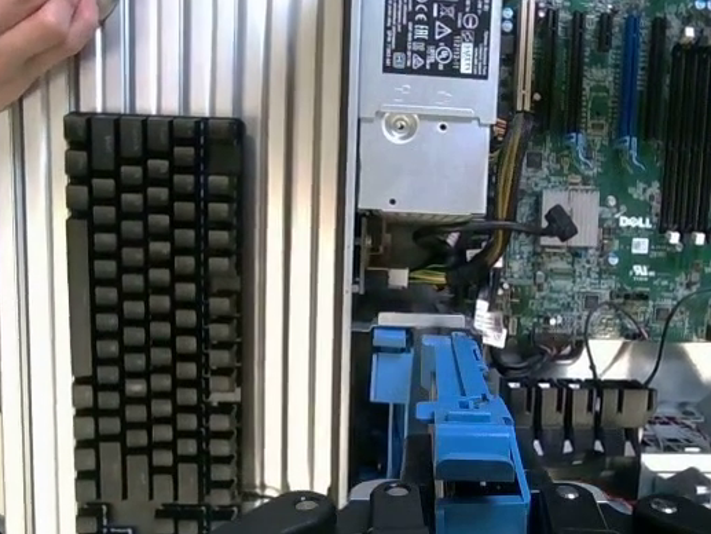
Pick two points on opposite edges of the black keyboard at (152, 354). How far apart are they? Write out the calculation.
Actual span ≈ 12.1 cm
Edges: (72, 354), (239, 354)
Span in the image = 239 − 72 = 167 px
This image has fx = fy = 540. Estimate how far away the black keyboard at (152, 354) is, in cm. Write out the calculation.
Depth = focal length × actual span / span in the image = 540 × 12.1 / 167 = 39.1 cm
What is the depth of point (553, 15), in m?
0.393
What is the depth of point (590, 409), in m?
0.357
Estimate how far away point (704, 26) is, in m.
0.408
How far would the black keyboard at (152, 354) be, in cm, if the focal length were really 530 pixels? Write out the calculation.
Depth = focal length × actual span / span in the image = 530 × 12.1 / 167 = 38.4 cm
